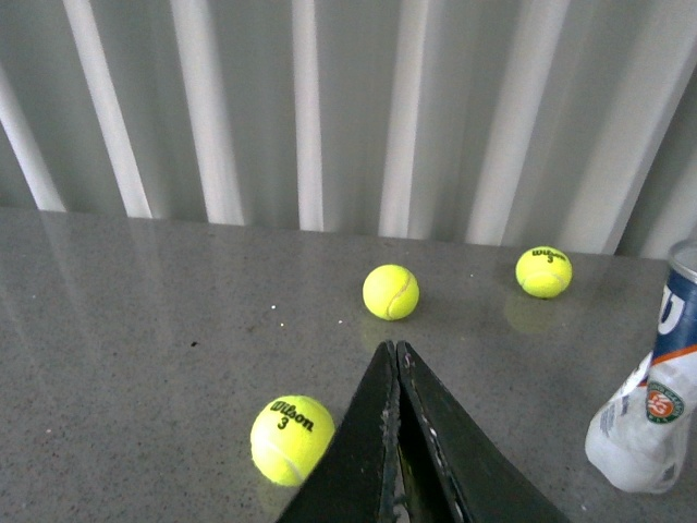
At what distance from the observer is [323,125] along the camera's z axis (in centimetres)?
61.8

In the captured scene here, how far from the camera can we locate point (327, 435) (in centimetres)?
33.2

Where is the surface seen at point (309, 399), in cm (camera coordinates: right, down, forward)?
(-3.1, 10.7, 35.5)

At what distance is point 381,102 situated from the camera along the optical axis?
0.609 meters

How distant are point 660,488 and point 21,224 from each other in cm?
88.3

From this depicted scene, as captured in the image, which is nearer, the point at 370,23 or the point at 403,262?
the point at 370,23

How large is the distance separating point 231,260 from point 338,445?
0.583 metres

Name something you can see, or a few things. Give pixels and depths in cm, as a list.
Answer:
- can (653, 393): 30.4 cm

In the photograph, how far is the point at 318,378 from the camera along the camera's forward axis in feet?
1.464

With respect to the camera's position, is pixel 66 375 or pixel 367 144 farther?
pixel 367 144

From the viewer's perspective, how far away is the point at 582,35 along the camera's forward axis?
54.3 cm

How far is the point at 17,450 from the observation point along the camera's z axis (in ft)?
1.194

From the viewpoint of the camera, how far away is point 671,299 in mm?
277

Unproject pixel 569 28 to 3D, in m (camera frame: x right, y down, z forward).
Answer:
(0.272, -0.294, 0.530)

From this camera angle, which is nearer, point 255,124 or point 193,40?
point 193,40

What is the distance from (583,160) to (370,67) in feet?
1.119

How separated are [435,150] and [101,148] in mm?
529

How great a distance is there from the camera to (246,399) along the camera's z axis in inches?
16.51
